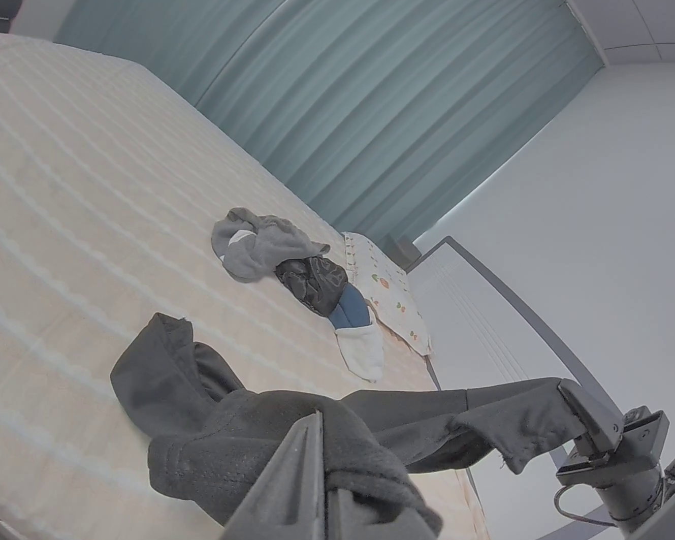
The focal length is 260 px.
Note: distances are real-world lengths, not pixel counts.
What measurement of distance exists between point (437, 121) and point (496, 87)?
491mm

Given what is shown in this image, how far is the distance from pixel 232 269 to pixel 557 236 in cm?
119.9

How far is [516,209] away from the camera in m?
1.210

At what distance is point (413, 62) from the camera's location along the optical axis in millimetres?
1320

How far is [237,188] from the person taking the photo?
80.7cm

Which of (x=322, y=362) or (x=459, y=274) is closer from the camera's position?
(x=322, y=362)

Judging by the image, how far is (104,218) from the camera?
0.318 metres

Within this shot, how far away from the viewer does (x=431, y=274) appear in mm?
1363

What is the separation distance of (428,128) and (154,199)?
159.5 centimetres

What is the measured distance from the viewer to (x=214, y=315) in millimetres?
382

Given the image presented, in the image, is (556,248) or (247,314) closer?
(247,314)

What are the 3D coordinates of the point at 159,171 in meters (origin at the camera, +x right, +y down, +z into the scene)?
(-0.411, -0.236, 0.517)

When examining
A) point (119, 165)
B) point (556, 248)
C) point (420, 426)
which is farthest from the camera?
point (556, 248)

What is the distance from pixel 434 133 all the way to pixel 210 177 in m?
1.404

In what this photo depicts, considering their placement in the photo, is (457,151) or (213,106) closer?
(213,106)

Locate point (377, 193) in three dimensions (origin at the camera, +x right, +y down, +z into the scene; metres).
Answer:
(0.260, -0.498, 1.687)

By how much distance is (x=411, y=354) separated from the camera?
93.8 centimetres

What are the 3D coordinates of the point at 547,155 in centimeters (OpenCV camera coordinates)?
(124.6, -69.1, 125.9)

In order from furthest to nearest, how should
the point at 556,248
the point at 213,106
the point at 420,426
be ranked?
the point at 213,106
the point at 556,248
the point at 420,426

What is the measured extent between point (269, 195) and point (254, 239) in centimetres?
55.0

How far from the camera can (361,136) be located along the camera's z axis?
4.987 ft

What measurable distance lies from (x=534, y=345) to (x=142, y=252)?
1026mm

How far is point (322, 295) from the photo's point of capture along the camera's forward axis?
0.620 m
